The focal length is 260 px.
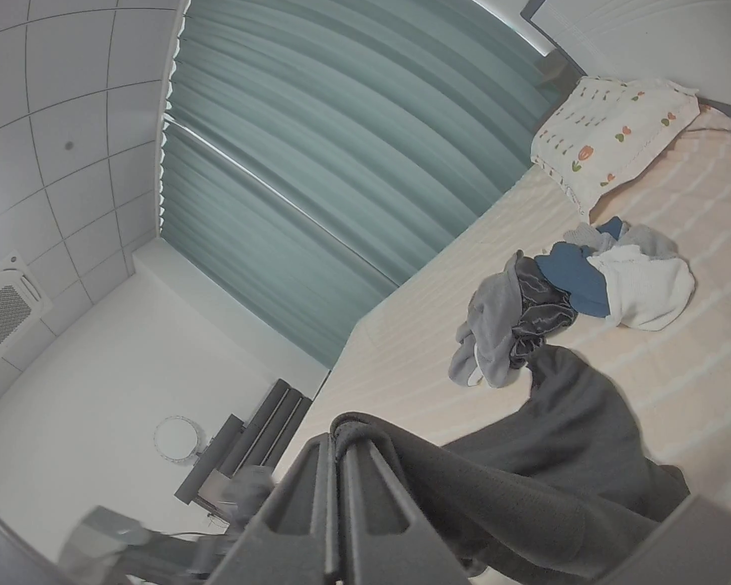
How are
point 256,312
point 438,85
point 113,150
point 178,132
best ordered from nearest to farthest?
point 438,85 → point 113,150 → point 178,132 → point 256,312

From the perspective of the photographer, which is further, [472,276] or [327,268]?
[327,268]

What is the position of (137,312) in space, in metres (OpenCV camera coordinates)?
(-2.716, 0.231, 2.386)

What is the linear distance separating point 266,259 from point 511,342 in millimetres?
2254

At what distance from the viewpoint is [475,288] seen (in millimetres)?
820

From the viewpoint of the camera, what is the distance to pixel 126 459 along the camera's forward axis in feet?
5.437

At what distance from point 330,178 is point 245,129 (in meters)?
0.766

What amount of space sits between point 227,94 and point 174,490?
363.2cm

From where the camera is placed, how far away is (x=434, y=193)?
59.89 inches

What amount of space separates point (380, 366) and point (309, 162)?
1.385 meters

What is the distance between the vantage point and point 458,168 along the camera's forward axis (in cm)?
138.9

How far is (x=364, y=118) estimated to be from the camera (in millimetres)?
1361

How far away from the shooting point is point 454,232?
162.7cm

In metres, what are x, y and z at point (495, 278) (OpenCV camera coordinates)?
(0.285, -0.032, 0.544)

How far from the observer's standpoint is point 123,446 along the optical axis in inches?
66.84

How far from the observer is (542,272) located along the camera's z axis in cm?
46.4

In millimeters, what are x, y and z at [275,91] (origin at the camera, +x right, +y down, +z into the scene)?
(-541, -1311, 1364)

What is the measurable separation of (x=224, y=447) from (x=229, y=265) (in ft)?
6.239

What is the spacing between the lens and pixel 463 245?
1161 millimetres

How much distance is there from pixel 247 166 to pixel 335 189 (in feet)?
2.519

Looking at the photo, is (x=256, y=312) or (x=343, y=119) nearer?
(x=343, y=119)

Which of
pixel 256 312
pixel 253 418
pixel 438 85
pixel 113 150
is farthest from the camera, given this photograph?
pixel 256 312
